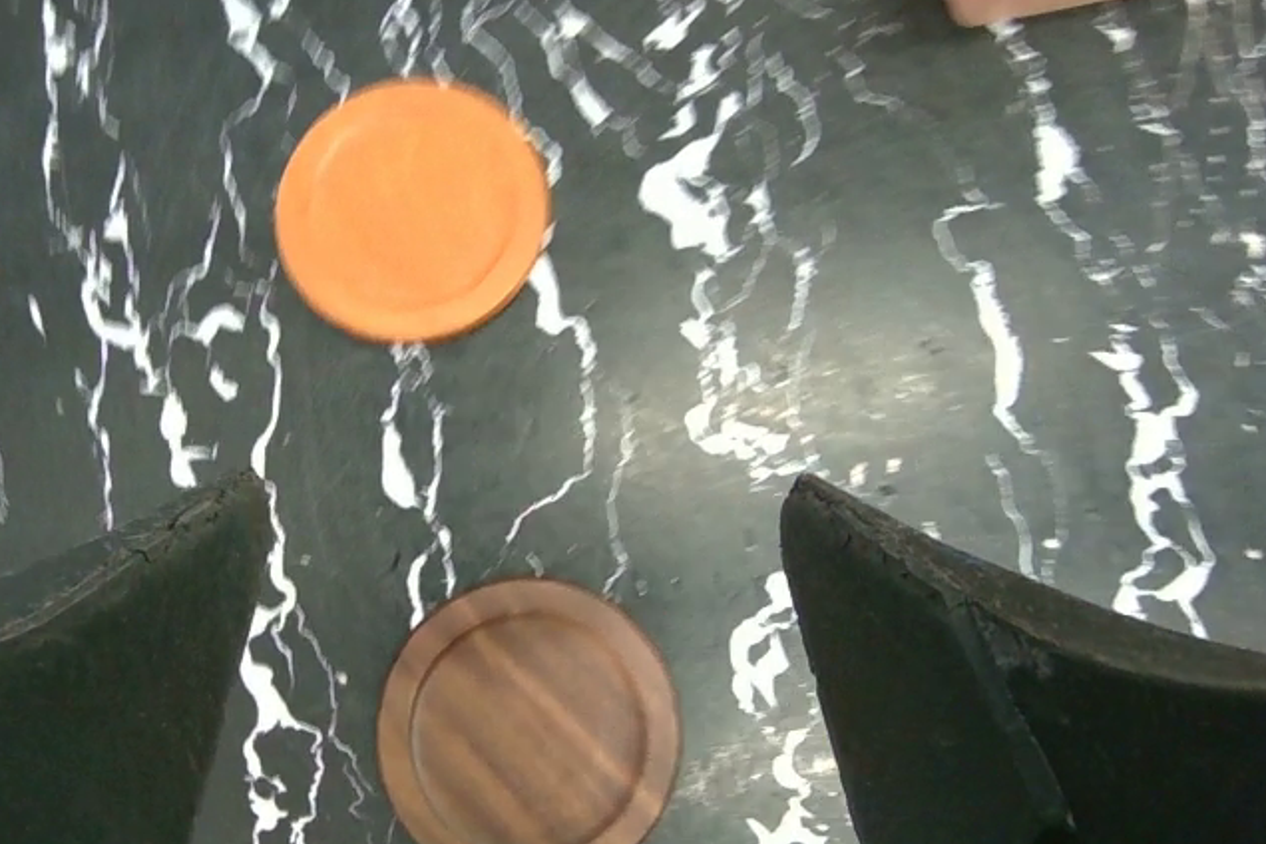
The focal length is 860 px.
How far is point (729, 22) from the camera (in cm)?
30.0
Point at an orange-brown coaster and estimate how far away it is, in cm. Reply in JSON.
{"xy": [530, 709], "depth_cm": 25.4}
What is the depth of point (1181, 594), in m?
0.260
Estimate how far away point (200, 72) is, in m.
0.302
